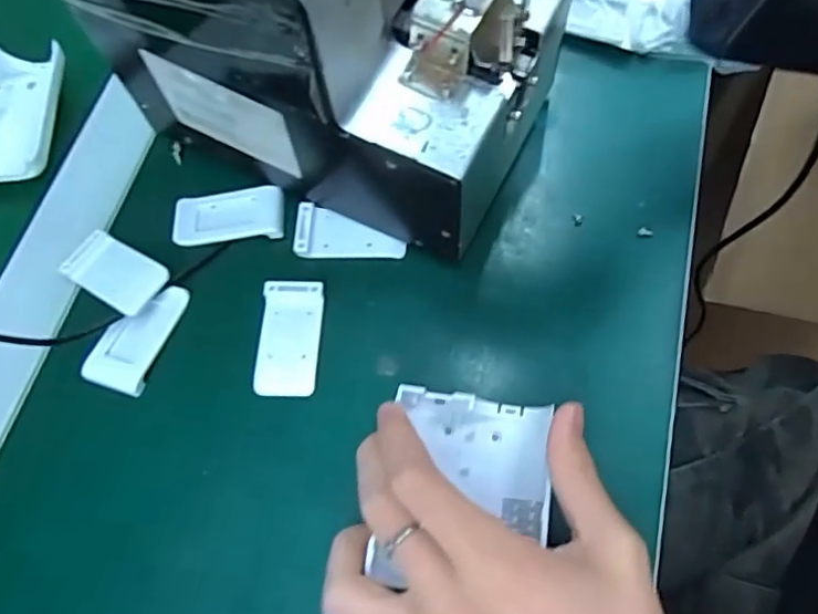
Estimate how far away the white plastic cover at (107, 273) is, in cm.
30.7
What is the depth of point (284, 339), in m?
0.29
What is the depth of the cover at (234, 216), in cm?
32.1
